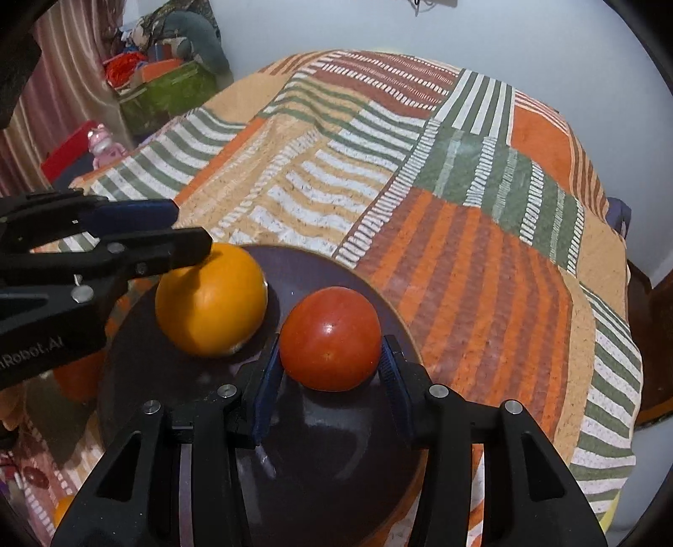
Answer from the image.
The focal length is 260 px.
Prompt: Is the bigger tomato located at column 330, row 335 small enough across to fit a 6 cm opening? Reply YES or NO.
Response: YES

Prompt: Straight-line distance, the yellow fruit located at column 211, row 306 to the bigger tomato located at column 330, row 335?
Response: 5.8 cm

